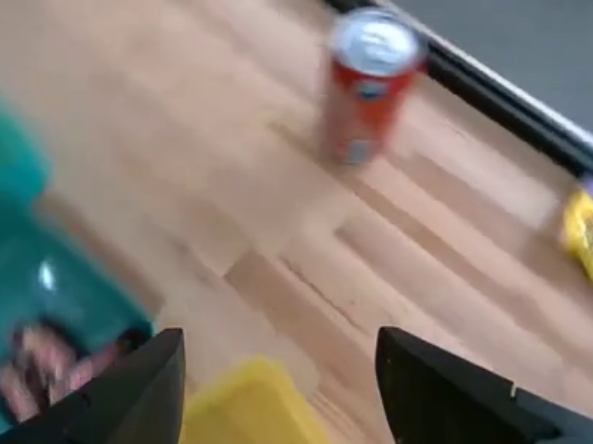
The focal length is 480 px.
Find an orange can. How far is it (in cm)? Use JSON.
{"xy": [378, 49], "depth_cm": 32.0}
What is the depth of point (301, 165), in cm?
43.5
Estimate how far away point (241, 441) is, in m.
0.37
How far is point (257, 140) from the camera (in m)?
0.44
